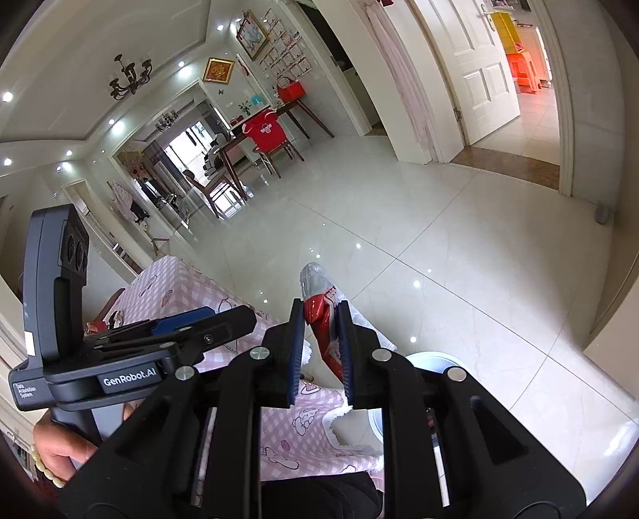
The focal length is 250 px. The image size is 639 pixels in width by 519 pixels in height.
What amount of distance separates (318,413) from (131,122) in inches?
195.20

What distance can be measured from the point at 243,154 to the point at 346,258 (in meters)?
3.932

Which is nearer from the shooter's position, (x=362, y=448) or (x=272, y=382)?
(x=272, y=382)

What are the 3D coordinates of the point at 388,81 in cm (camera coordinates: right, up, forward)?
(41.2, 101.6, 123.8)

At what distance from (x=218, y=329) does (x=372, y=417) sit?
19.75 inches

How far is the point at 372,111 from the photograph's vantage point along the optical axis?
8.384 ft

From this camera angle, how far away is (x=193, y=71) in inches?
125.87

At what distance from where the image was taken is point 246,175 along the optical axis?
394.8 cm

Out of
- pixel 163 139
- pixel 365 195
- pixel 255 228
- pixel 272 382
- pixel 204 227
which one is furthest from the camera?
pixel 163 139

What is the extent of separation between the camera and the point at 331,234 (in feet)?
5.007

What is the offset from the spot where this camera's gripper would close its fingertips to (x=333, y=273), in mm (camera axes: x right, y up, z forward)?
(60, -109, 1142)

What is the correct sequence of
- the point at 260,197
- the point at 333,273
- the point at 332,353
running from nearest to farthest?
the point at 332,353 < the point at 333,273 < the point at 260,197

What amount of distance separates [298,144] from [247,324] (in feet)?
12.939

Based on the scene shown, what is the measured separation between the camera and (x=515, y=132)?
1.297 metres

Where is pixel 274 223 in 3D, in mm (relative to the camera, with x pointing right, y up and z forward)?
(-398, 187, 2053)

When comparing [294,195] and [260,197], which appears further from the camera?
[260,197]

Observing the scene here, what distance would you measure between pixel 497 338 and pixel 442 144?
1254mm

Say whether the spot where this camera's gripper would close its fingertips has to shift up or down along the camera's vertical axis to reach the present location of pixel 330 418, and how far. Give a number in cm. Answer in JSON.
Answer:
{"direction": "down", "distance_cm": 38.1}

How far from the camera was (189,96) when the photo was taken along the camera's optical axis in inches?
156.62

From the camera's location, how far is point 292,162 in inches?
121.98

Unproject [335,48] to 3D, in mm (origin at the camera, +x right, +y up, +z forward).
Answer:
(146, 2135, 2043)

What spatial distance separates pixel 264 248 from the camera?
6.026 ft

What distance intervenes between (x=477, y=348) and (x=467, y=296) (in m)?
0.218

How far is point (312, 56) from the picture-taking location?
2087 millimetres

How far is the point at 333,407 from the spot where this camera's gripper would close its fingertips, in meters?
0.418

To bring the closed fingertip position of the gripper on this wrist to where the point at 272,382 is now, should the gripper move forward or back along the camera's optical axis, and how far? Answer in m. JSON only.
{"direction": "back", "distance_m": 0.063}
